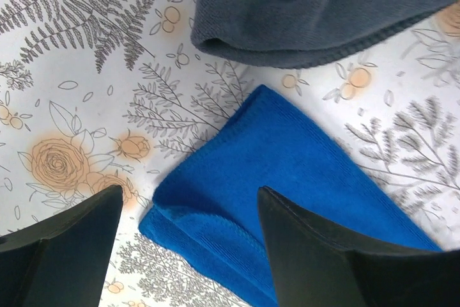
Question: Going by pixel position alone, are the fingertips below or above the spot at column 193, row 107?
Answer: In the image, the fingertips are below the spot at column 193, row 107.

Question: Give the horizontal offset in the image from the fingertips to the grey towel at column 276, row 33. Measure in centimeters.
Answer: 4.2 cm to the right, approximately.

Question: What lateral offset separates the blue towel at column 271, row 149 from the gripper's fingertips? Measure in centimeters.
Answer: Estimate: 5.3 cm to the right.

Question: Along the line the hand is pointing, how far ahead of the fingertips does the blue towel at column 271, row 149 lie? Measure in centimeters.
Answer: Approx. 3.9 cm.

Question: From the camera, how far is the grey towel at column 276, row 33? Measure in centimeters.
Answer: Close to 13.2 cm.

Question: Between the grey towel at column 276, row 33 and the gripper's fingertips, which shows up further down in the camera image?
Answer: The gripper's fingertips are further down in the camera image.

